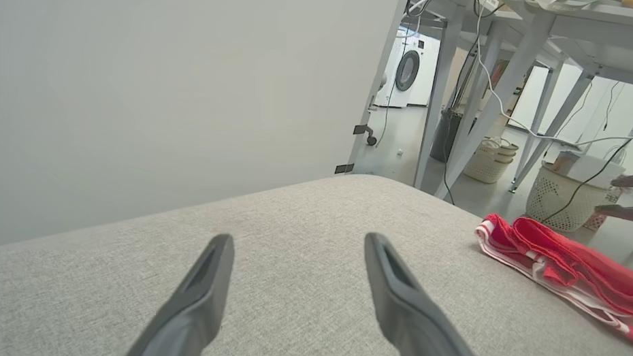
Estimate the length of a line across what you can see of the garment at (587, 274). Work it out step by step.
Real size: about 5.5 cm
Edges: (570, 302), (600, 254)
Size in the image = sqrt((600 - 570)^2 + (302 - 254)^2) = 57 px
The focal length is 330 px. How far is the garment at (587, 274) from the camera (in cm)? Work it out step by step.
Distance = focal length * real size / size in the image = 330 * 5.5 / 57 = 31.8 cm
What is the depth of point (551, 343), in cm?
24.4
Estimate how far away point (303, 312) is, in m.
0.22
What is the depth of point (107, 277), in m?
0.21
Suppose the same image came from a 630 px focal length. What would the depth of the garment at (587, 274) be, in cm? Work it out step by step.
Distance = focal length * real size / size in the image = 630 * 5.5 / 57 = 60.8 cm
